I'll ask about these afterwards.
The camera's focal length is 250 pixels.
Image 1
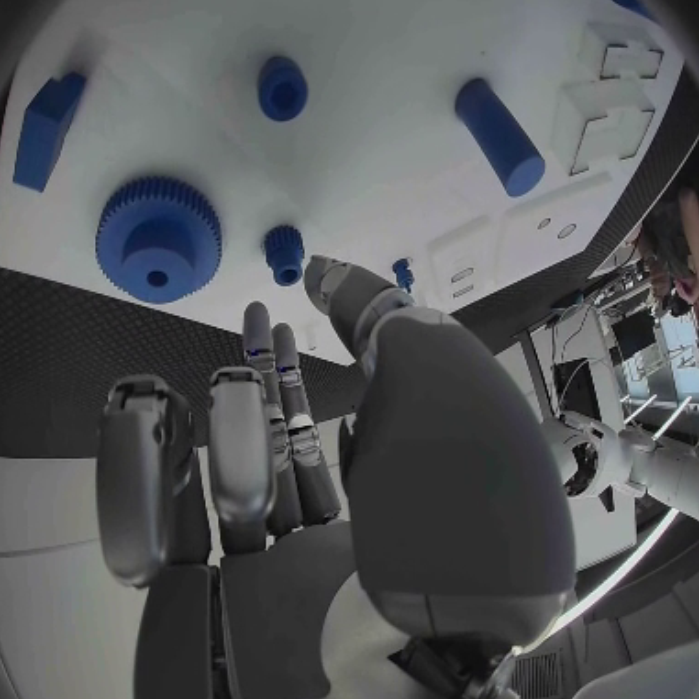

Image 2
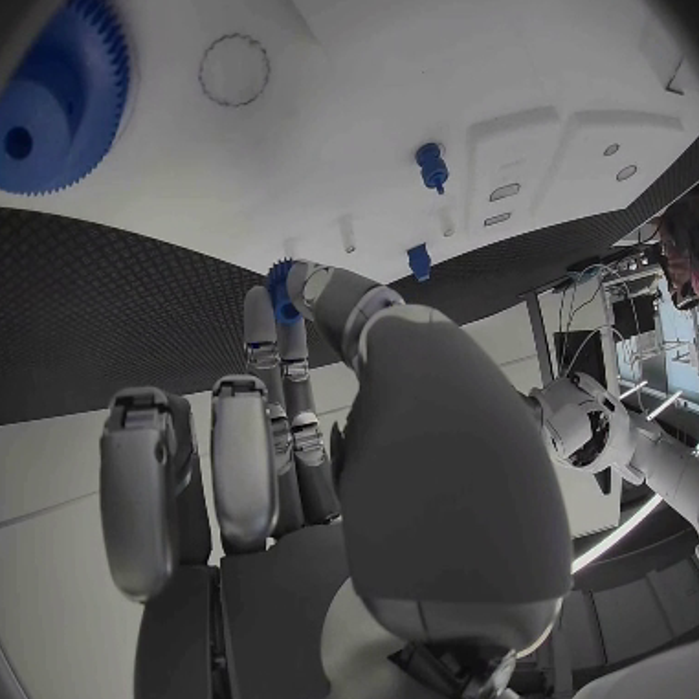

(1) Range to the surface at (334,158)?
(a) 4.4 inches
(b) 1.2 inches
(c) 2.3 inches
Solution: (a) 4.4 inches
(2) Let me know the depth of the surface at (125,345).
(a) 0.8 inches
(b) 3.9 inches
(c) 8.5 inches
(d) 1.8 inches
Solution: (c) 8.5 inches
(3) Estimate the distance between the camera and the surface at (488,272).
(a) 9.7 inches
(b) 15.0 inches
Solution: (b) 15.0 inches
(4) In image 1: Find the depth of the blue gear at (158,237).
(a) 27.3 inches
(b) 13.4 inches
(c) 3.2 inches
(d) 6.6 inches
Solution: (c) 3.2 inches
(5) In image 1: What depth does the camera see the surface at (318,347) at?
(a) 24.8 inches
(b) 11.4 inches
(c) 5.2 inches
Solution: (b) 11.4 inches
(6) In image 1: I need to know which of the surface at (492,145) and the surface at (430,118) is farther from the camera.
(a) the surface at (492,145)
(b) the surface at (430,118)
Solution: (b) the surface at (430,118)
